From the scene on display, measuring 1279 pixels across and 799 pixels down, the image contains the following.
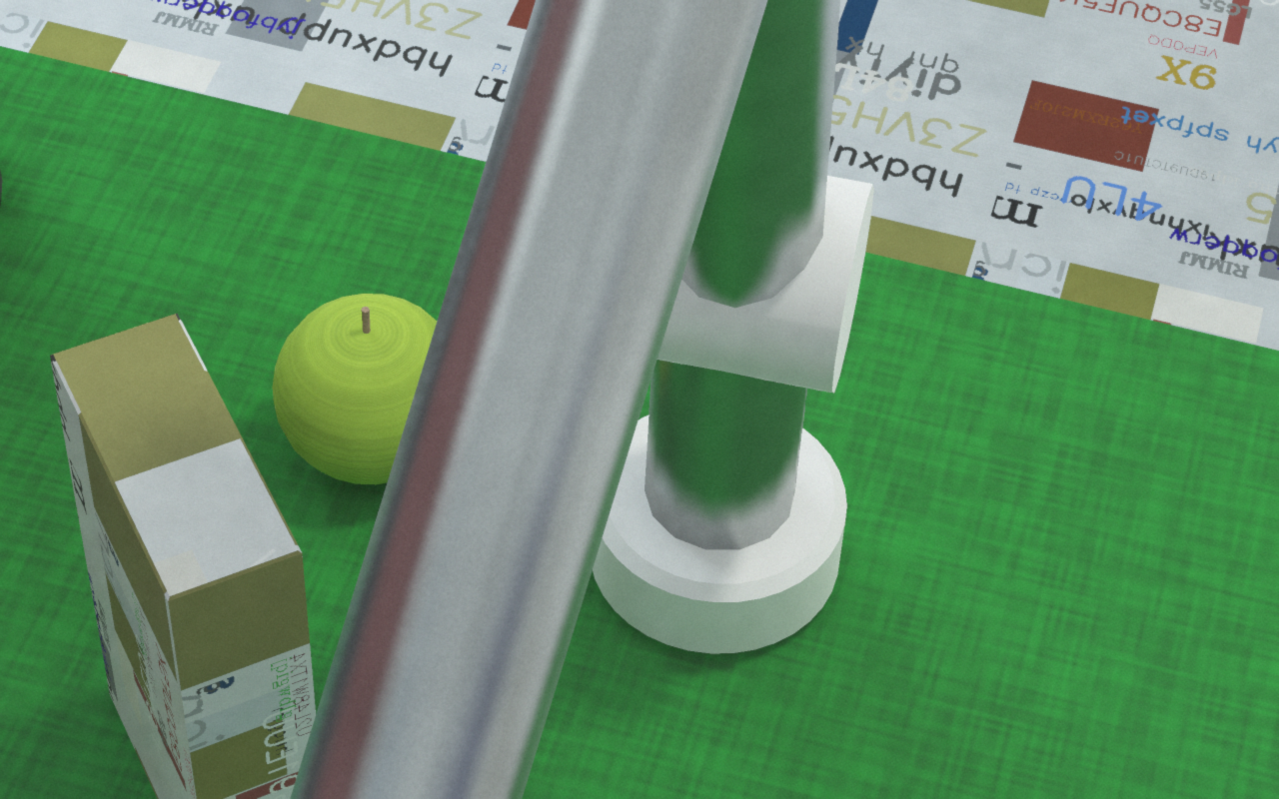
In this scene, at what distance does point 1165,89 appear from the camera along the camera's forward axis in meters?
2.01

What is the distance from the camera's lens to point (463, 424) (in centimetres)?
61.1

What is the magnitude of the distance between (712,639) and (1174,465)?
17.5cm

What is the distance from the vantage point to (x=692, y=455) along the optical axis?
2.941 ft

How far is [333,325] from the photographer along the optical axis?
0.95 meters

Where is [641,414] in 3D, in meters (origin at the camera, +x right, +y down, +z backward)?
(0.001, 0.005, -1.006)

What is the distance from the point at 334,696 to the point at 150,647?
203mm

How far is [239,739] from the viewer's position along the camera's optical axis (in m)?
0.81

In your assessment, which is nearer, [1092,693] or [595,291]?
[595,291]

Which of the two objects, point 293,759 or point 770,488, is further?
point 770,488

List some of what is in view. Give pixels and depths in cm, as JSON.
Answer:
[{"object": "box", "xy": [186, 569], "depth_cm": 76.0}]

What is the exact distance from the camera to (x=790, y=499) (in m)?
0.93

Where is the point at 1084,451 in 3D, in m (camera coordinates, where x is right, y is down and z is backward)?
(0.147, 0.017, -1.002)

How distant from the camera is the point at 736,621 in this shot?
92.8cm

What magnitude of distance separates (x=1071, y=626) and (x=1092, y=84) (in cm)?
110.7

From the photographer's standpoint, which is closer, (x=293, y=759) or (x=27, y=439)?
(x=293, y=759)

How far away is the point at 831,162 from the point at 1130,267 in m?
0.20

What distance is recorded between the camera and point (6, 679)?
93.0 cm
